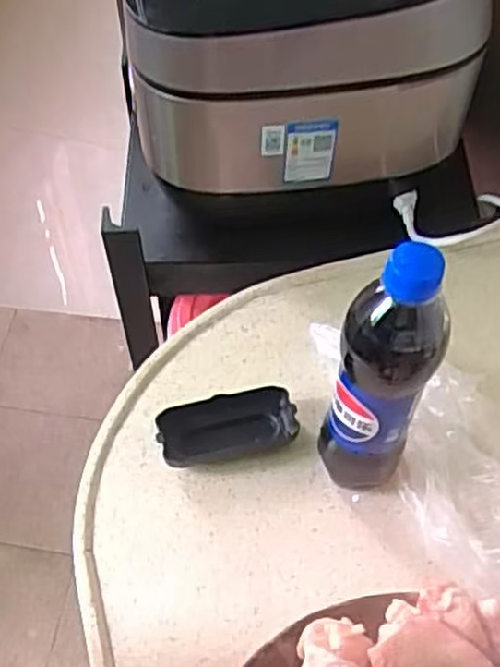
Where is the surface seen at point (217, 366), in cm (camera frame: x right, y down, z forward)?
(-3.0, 3.0, 65.2)

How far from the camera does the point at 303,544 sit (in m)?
0.552

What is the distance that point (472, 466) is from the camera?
0.543 meters

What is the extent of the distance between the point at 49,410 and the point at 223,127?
1.012m

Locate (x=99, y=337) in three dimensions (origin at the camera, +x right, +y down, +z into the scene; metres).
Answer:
(-0.337, 0.012, 1.626)

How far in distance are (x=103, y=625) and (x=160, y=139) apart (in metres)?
0.453

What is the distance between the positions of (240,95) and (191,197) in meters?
0.136

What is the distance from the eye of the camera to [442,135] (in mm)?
774

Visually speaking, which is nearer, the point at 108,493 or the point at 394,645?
the point at 394,645

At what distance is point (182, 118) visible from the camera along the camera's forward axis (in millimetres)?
691

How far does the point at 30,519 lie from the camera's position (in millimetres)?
1409

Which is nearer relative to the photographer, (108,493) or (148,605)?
(148,605)

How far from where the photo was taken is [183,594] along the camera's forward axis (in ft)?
1.734

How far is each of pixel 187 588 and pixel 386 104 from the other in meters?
0.451

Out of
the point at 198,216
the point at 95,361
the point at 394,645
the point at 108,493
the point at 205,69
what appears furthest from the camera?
the point at 95,361

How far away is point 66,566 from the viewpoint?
134.6cm

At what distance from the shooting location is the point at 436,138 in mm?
773

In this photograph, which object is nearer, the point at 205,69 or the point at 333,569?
the point at 333,569

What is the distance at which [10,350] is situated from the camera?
1656 millimetres

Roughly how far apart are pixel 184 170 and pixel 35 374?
100.4 cm

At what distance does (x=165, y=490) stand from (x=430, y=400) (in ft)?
0.718

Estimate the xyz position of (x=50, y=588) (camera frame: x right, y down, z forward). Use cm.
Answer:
(-38.1, 48.3, 132.4)

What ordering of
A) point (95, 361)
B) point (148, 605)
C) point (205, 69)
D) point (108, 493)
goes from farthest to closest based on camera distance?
point (95, 361) → point (205, 69) → point (108, 493) → point (148, 605)
